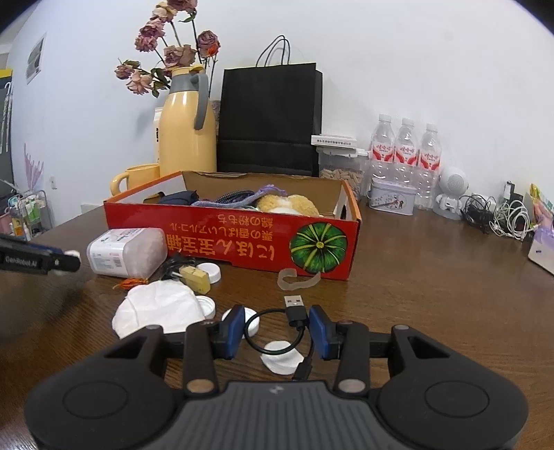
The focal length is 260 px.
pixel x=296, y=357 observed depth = 17.5 cm.
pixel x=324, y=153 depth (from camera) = 52.8 cm.
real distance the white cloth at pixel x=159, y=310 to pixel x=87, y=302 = 10.2 cm.
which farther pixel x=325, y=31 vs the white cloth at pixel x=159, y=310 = Pixel x=325, y=31.
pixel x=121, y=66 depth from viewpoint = 52.1 cm.
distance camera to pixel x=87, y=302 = 21.3 cm.
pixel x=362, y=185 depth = 56.1 cm.
